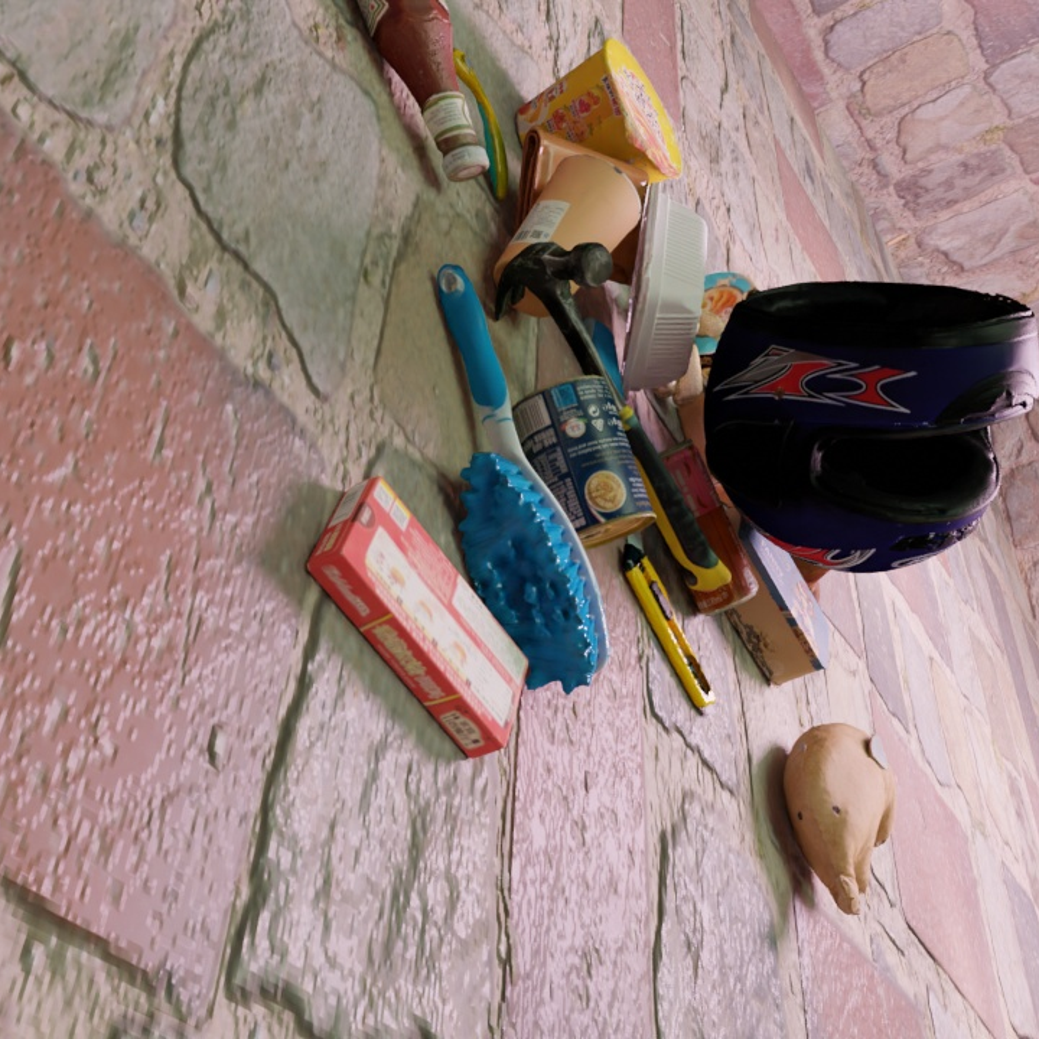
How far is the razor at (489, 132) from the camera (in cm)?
109.4
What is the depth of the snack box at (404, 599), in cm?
73.2
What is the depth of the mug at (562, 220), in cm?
104.2
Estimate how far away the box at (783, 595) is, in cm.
125.1
